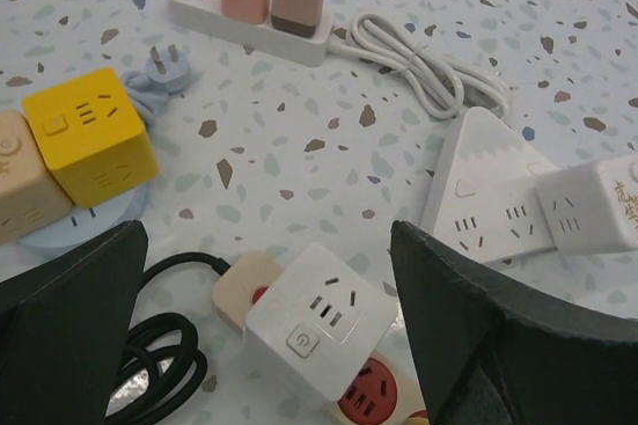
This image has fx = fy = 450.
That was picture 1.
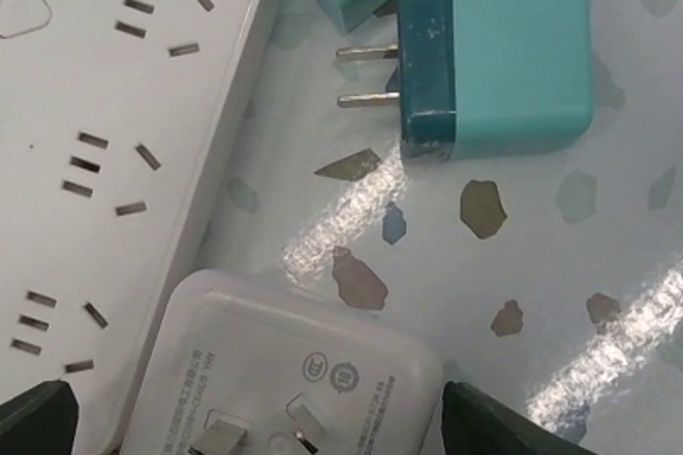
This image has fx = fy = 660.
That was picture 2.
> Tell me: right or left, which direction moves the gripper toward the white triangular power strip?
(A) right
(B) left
(B) left
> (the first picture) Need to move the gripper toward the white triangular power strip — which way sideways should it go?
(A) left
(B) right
(B) right
